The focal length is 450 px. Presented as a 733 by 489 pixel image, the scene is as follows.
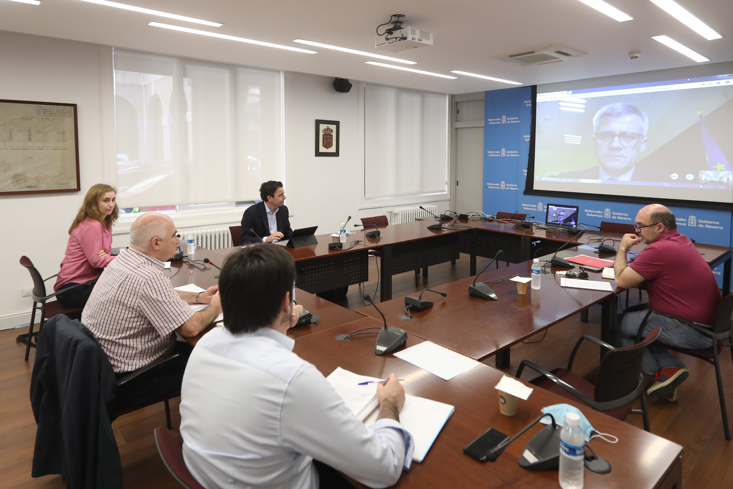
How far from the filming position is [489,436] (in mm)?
1320

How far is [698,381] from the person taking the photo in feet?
10.4

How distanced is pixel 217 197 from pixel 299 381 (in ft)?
16.4

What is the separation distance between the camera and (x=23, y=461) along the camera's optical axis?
2352 millimetres

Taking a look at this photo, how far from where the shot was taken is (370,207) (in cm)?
730

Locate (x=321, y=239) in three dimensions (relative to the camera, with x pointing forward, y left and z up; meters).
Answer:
(4.64, 0.46, 0.05)

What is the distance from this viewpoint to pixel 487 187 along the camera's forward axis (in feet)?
26.4

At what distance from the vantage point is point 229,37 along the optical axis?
4.12 meters

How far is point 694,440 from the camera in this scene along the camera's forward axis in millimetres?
2500

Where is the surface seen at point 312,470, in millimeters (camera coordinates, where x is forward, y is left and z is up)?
(1215, 146, -612)

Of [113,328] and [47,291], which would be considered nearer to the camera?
[113,328]

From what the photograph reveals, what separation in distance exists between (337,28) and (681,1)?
261 cm

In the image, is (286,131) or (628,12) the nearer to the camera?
(628,12)

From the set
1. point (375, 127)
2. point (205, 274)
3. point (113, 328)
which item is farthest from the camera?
point (375, 127)

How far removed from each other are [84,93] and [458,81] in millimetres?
4727

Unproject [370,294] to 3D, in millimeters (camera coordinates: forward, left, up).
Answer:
(5078, -42, -570)

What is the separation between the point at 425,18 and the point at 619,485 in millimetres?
3507

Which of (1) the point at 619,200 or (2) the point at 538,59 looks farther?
(1) the point at 619,200

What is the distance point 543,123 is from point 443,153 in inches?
74.2

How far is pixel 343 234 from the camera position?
4.67 metres

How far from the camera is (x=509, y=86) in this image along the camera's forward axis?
712 cm

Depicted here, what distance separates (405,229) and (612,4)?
2.90 metres

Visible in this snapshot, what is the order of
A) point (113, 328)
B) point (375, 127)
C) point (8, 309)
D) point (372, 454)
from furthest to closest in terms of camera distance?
point (375, 127) → point (8, 309) → point (113, 328) → point (372, 454)
